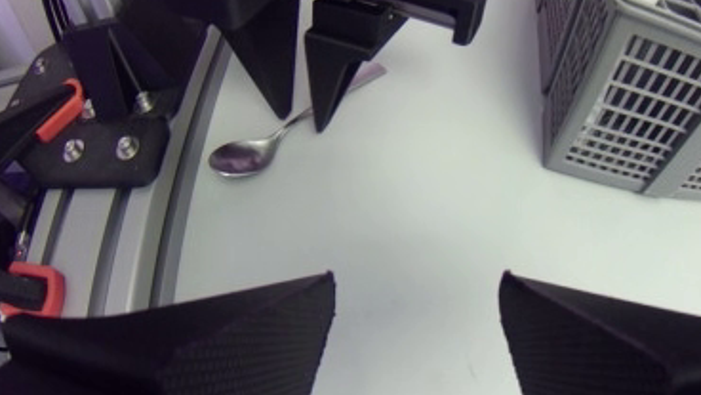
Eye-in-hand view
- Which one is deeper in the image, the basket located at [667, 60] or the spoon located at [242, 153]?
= spoon
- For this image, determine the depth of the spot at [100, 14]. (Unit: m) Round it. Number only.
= 0.18
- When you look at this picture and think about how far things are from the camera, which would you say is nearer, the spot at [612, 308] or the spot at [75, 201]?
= spot at [612, 308]
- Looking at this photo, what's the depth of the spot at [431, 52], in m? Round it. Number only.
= 0.29
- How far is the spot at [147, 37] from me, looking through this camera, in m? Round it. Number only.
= 0.20
